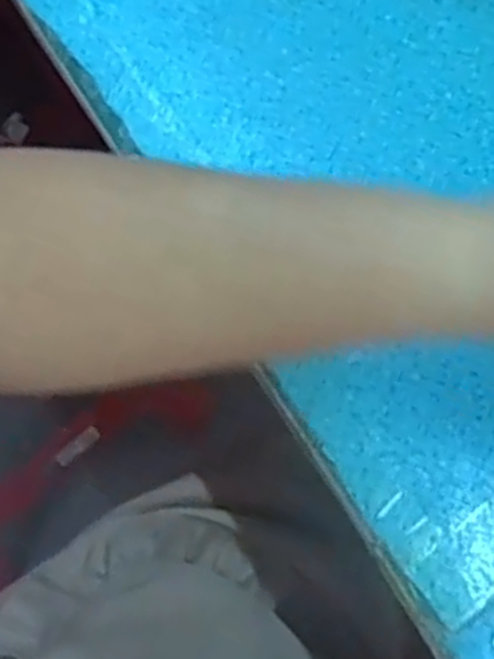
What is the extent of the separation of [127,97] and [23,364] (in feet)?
0.587

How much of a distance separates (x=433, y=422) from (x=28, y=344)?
0.159 metres

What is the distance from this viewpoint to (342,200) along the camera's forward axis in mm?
249

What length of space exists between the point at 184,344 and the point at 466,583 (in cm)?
13.7

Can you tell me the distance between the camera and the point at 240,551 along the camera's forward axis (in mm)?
523

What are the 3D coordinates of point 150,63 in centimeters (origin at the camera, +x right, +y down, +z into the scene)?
(-4.8, -13.4, 41.2)

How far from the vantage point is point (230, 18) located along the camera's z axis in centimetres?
41.6

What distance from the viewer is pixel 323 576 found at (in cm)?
51.5

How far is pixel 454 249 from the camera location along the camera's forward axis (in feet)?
0.795

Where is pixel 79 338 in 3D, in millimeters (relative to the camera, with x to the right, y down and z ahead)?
(-54, 2, 277)

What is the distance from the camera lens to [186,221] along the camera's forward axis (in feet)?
0.828

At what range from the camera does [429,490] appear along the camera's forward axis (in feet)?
1.075

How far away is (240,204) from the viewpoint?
0.251 meters

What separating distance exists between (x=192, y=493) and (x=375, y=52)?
28.9cm

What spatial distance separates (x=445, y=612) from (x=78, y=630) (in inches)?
8.88

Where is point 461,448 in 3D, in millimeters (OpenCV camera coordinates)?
(83, 45, 332)

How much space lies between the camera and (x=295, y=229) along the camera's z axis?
0.254 meters

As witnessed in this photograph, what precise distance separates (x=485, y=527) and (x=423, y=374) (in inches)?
2.43
